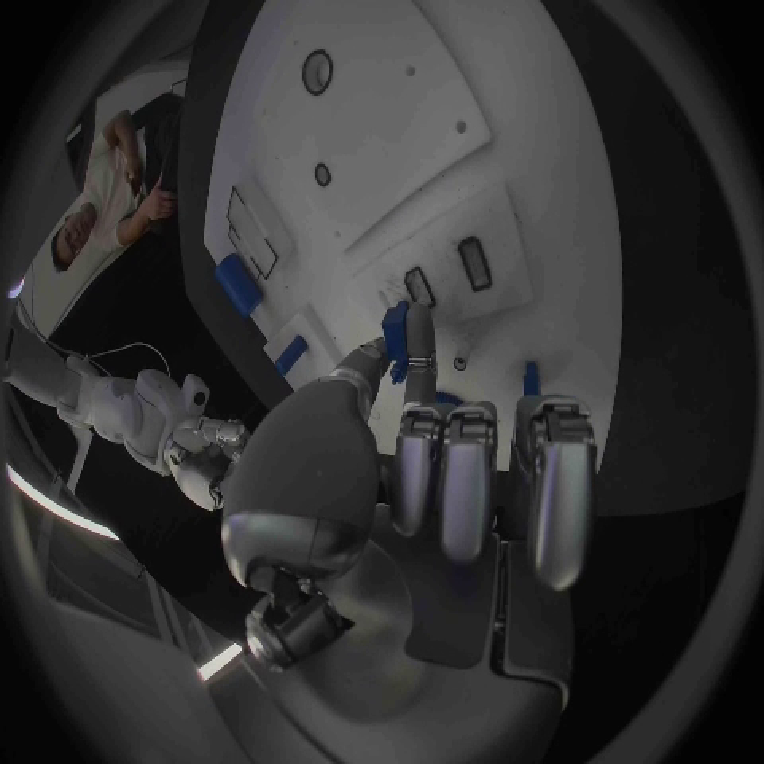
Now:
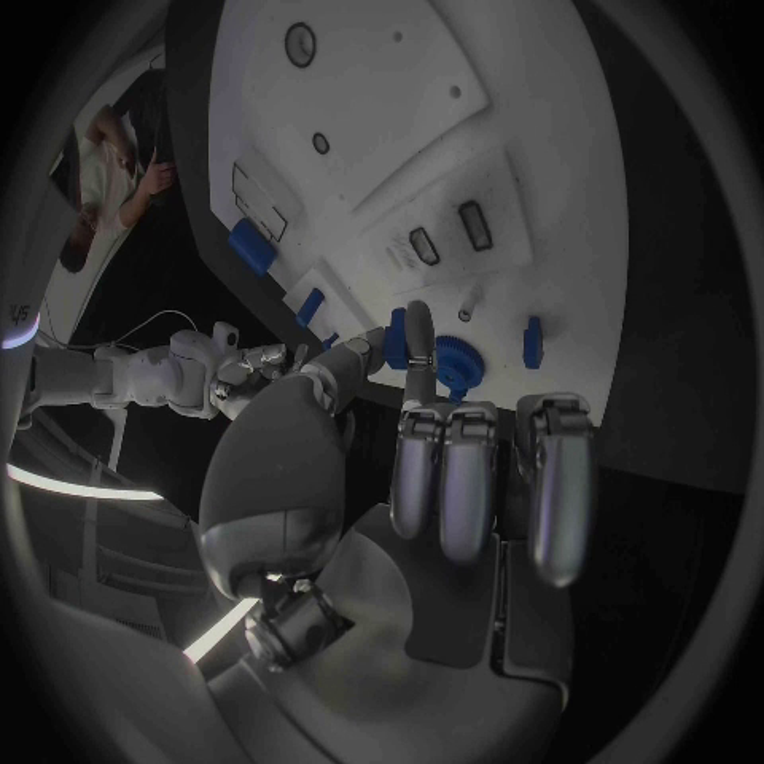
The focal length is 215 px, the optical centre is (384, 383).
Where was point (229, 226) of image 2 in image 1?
[218, 260]
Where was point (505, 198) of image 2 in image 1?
[506, 233]
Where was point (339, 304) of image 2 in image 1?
[322, 355]
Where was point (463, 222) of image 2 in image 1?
[463, 260]
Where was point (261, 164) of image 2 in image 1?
[259, 195]
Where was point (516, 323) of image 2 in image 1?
[513, 370]
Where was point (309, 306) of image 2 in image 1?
[290, 354]
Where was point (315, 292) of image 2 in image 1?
[298, 339]
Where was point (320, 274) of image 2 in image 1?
[305, 320]
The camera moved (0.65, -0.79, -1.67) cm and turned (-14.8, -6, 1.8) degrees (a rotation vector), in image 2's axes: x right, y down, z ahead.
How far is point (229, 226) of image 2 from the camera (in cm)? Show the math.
Match in image 1: (218, 260)
Lens distortion: too large to triangulate
Depth ≈ 23.1 cm
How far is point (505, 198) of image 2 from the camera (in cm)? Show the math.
Match in image 1: (506, 233)
Lens distortion: too large to triangulate
Depth ≈ 7.3 cm
